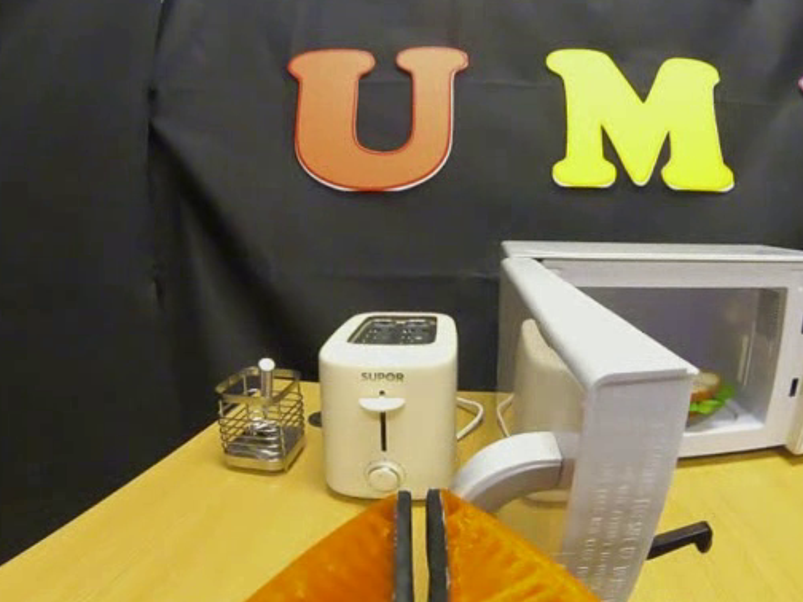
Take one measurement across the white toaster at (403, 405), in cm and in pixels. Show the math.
Real size ≈ 10.9 cm
Edges: (322, 405), (454, 405)
Apparent size = 454 − 322 = 132 px
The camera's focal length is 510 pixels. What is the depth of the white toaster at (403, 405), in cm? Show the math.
Distance from the camera = focal length × real size ÷ apparent size = 510 × 10.9 ÷ 132 = 42.1 cm
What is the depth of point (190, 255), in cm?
81.1
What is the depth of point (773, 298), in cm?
44.4
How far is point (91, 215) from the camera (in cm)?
65.8
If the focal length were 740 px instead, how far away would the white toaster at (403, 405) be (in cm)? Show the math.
Distance from the camera = focal length × real size ÷ apparent size = 740 × 10.9 ÷ 132 = 61.1 cm
